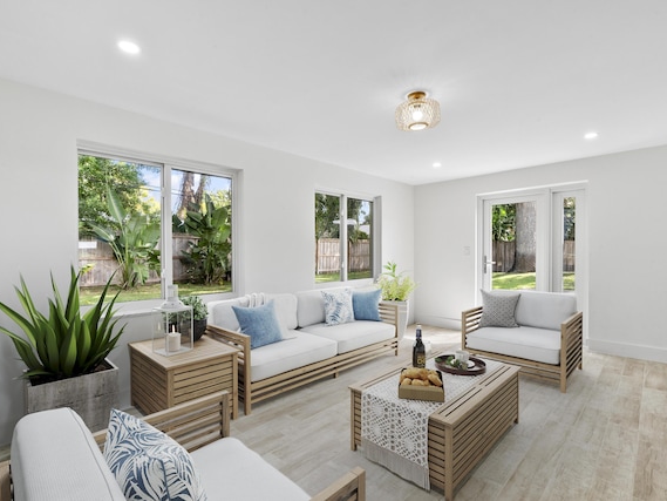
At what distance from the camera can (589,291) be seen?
4.58 metres

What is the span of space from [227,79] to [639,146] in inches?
176

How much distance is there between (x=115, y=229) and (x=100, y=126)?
86 cm

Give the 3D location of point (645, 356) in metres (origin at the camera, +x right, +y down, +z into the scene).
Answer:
(3.64, 1.23, 4.16)

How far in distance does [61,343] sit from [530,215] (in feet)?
18.2

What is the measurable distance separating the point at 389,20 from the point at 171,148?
7.68 ft

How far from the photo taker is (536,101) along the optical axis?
2.84m

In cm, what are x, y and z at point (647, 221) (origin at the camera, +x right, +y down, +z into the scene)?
(365, -34, 415)

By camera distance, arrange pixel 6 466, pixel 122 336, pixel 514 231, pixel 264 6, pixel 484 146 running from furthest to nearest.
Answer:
pixel 514 231, pixel 484 146, pixel 122 336, pixel 264 6, pixel 6 466

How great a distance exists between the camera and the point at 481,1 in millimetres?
1707

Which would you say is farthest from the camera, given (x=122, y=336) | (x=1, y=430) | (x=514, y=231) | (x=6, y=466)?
(x=514, y=231)

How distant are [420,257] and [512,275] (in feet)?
4.89

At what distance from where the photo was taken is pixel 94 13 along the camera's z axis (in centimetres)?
183

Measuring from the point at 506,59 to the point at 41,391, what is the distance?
3.52 m

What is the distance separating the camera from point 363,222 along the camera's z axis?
18.4 ft

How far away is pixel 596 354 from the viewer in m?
4.38

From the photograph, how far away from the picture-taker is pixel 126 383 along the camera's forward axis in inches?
121

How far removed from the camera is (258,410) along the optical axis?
296 cm

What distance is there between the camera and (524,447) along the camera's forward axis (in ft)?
7.82

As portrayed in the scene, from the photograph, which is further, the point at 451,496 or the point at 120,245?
the point at 120,245

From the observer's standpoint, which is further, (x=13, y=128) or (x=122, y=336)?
(x=122, y=336)

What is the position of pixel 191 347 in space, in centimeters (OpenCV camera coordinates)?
(-114, 78, 292)

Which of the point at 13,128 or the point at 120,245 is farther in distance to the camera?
the point at 120,245
